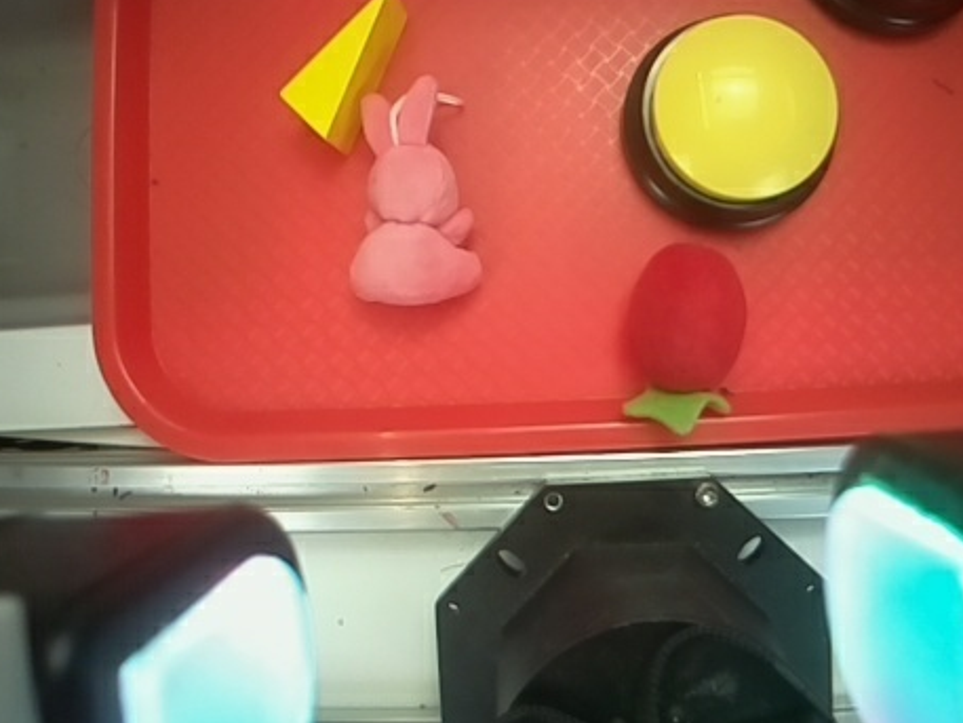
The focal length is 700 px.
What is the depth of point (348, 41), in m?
0.261
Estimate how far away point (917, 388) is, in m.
0.285
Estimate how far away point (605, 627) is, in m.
0.203
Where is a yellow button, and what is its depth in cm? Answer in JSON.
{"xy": [736, 114], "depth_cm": 25.8}
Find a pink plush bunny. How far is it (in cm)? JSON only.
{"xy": [414, 211], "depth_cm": 25.5}
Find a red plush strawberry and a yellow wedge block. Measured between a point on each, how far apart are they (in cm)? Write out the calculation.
Red plush strawberry: pixel (685, 323), depth ≈ 25.1 cm
Yellow wedge block: pixel (346, 68), depth ≈ 26.0 cm
Gap in the image plane ≈ 15.9 cm
Depth gap = 26.0 - 25.1 = 0.9 cm
Distance = √(gap in the image plane² + depth gap²) = √(15.9² + 0.9²) = 15.9 cm
